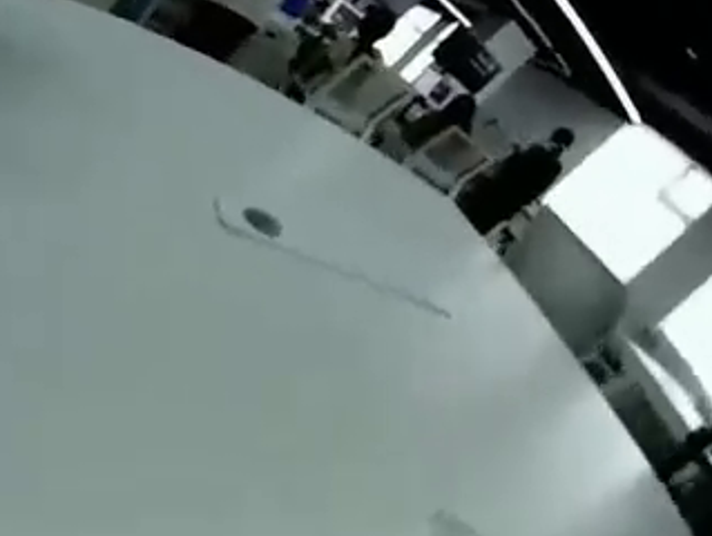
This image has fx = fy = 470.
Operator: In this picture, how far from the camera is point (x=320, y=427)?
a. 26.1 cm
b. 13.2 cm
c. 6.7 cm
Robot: a
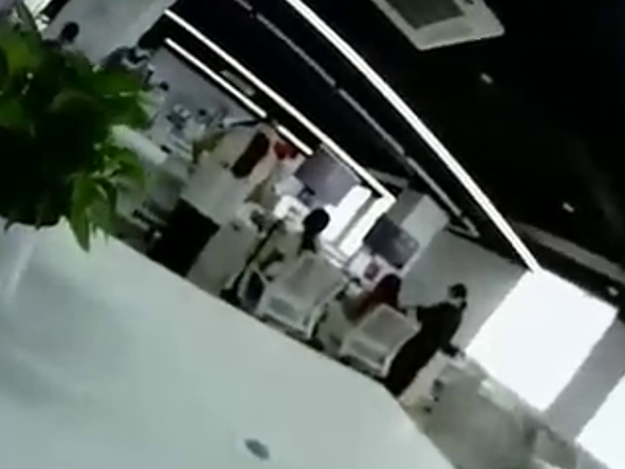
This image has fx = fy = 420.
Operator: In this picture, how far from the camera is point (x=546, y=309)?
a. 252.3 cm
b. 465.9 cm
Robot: b
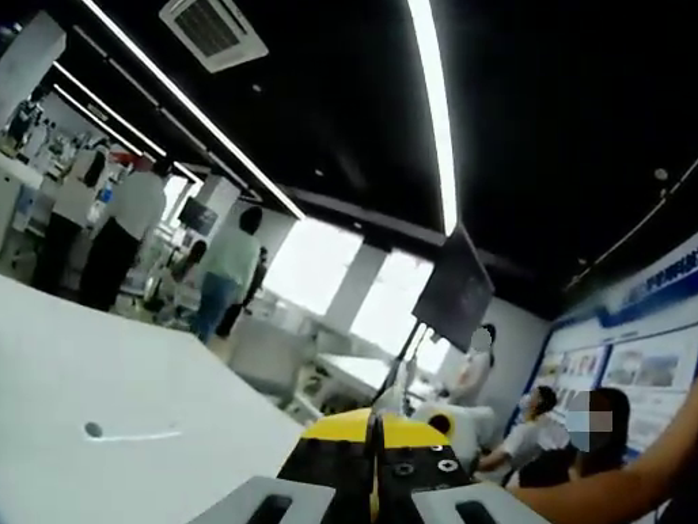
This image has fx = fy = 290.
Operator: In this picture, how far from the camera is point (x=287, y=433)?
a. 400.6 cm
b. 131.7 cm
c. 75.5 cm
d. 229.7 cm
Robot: c
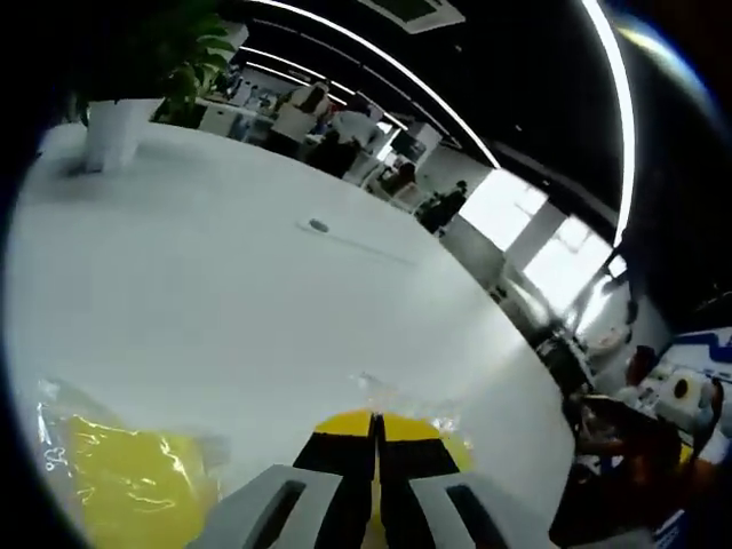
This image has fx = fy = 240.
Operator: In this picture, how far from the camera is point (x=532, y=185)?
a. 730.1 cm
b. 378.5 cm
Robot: b
